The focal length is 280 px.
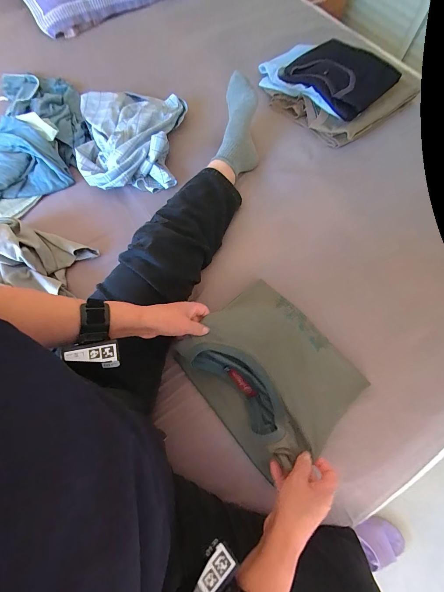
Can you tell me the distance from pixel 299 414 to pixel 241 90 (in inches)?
28.59

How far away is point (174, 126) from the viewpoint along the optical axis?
30.73 inches

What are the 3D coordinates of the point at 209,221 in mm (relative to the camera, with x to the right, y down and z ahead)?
(-27, -160, 593)

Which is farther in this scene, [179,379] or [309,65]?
[309,65]

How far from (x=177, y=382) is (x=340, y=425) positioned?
0.306 metres

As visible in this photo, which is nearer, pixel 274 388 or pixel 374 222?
pixel 274 388

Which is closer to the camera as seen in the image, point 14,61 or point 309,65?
point 309,65

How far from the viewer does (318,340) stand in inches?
19.85

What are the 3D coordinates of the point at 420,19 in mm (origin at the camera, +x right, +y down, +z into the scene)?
(939, -1308, 1303)

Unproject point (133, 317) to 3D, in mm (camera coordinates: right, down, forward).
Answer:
(-129, 31, 402)

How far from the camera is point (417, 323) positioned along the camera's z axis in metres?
0.564

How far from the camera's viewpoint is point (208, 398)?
509mm

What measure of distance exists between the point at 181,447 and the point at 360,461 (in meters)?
0.304

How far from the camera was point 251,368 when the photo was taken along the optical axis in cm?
47.9

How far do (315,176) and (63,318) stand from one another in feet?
2.198

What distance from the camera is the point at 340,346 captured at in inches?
22.62

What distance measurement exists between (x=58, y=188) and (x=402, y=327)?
2.895ft

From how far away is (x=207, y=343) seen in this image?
47.9cm

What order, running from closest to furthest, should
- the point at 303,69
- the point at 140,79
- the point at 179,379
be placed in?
the point at 179,379
the point at 303,69
the point at 140,79

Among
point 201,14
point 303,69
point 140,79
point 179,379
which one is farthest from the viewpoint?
point 140,79

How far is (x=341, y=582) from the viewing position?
378 millimetres

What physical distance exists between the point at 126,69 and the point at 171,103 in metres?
0.514

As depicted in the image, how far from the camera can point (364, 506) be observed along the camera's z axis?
1.507 feet
